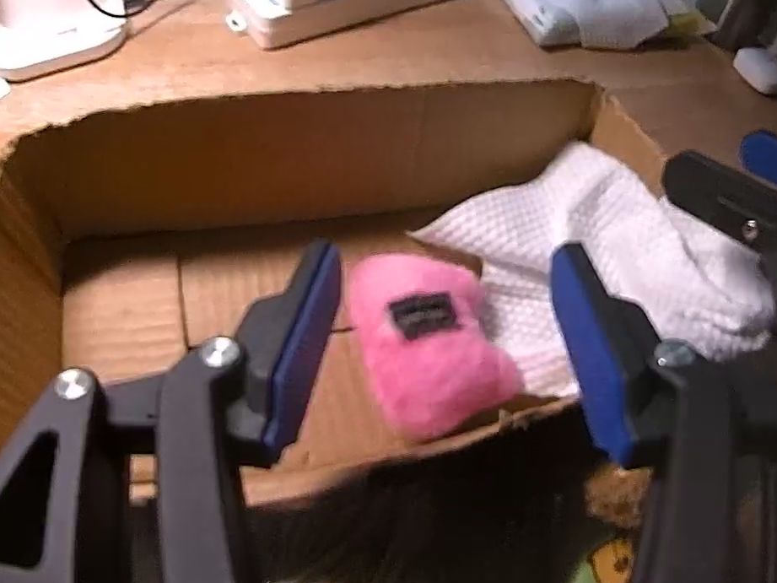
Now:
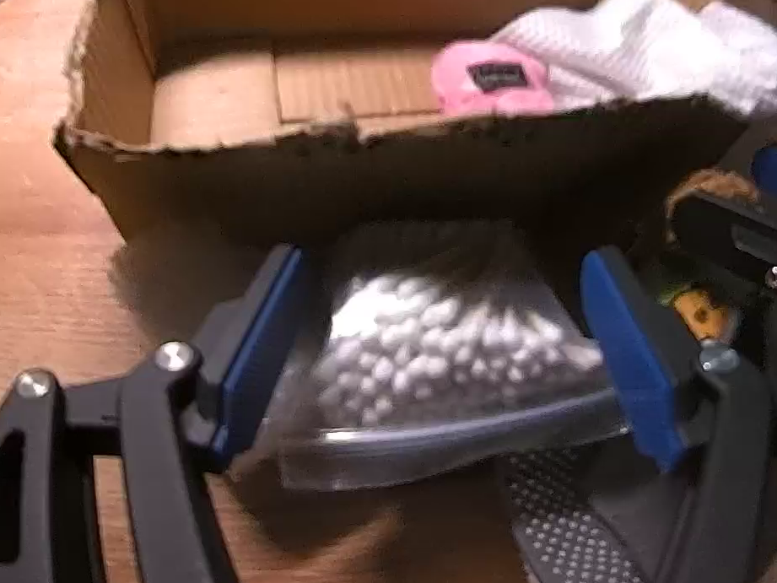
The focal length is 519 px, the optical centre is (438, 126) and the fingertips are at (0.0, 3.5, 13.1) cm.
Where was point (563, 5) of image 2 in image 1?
[504, 179]
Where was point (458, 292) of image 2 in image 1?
out of view
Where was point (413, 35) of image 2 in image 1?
[334, 224]
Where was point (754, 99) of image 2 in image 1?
[712, 341]
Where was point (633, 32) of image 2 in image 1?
[584, 214]
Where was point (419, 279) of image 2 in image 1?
out of view
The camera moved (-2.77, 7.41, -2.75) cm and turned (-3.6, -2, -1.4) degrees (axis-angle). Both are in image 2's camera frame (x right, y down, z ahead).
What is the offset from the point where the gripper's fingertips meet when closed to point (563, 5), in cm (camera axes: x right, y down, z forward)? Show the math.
Same point in image 1: (504, 179)
Lens distortion: small
With the camera's turn undone = (504, 179) rotated by (3.6, 2, 1.4) degrees = (521, 148)
Parallax in y = 148 - 5 = 143 px
Pixels from centre = 148 - 126 = 22 px
Depth = (focal length · move down - pixels from centre · move ahead) / parallax = (519 · 7.41 - 22 · (-2.75)) / 143 = (3845.79 - (-60.5)) / 143 = 3906.29 / 143 = 27.3 cm
Right of the camera ≈ 6.8 cm
Down from the camera ≈ -6.6 cm
From the fingertips = (right, down, depth) - fingertips = (6.8, -6.6, 27.3) - (0.0, 3.5, 13.1) = (6.8, -10.1, 14.2) cm
Would closing now pinch that exact spot? no
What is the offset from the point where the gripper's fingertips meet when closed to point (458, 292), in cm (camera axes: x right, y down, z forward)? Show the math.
Same point in image 1: out of view, so can't triangulate
Estimated depth ≈ 12.4 cm
Right of the camera = (x - centre x) · depth / focal length = (458 - 438) · 12.4 / 519 = 0.5 cm
Down from the camera = (y - centre y) · depth / focal length = (292 - 126) · 12.4 / 519 = 4.0 cm
From the fingertips = (right, down, depth) - fingertips = (0.5, 4.0, 12.4) - (0.0, 3.5, 13.1) = (0.5, 0.5, -0.7) cm
Would closing now pinch that exact spot? yes
